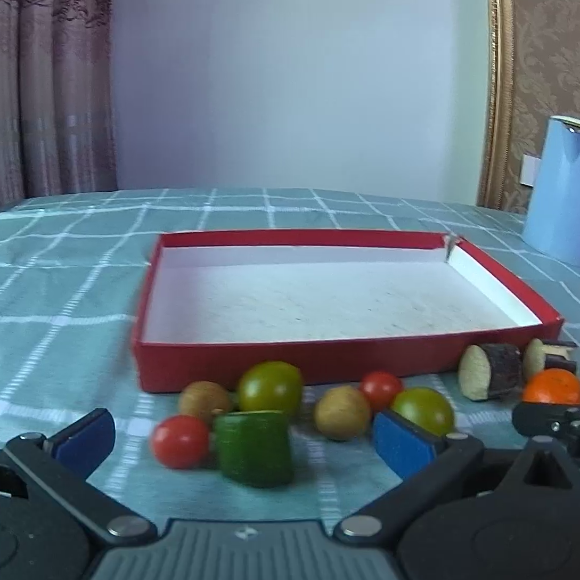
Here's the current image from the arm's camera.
> If the red cherry tomato at (x=181, y=439) were packed so it is in the same image column as the jug at (x=565, y=220), would that mean pushing it right?
Yes
> Once the image is turned upside down by a half-turn rotation, is the red cherry tomato at (x=181, y=439) on the left or right of the jug at (x=565, y=220)?
Right
> Would the jug at (x=565, y=220) need a longer hook than the red cherry tomato at (x=181, y=439) to pull it in to the camera?
Yes
> Which direction should the jug at (x=565, y=220) be pushed, toward the camera or away from the camera, so it ends up the same distance from the lens as the red cherry tomato at (x=181, y=439)?
Toward the camera
